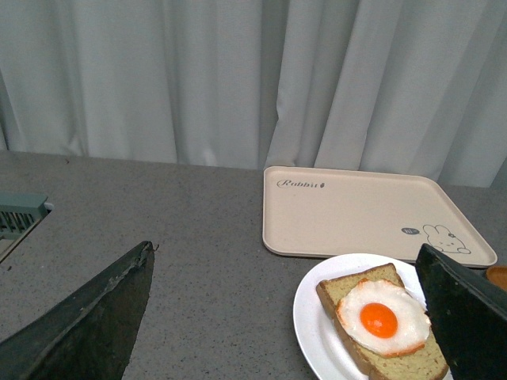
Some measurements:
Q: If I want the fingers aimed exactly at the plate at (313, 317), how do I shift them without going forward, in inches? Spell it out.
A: Right: two inches, down: ten inches
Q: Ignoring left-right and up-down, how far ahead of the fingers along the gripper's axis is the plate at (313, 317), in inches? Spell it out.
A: Seven inches
